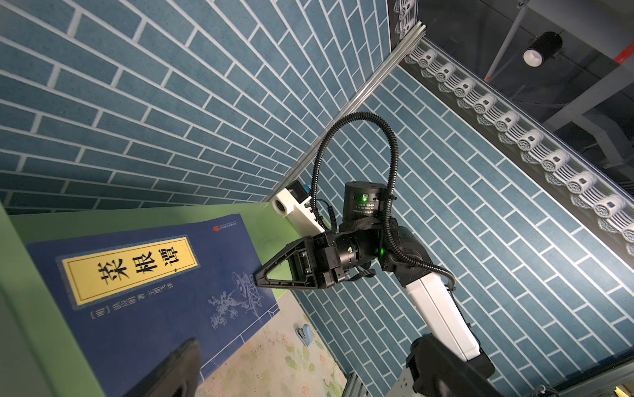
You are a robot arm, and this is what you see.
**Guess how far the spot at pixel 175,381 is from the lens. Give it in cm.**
Estimated at 7.4 centimeters.

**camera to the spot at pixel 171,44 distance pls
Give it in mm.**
It's about 385 millimeters away.

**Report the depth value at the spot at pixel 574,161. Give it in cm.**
It's about 59.9 centimeters away.

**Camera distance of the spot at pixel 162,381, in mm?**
Somewhere near 70 millimeters.

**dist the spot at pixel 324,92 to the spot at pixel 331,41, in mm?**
Just about 143 millimeters.

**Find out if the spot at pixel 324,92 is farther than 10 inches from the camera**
Yes

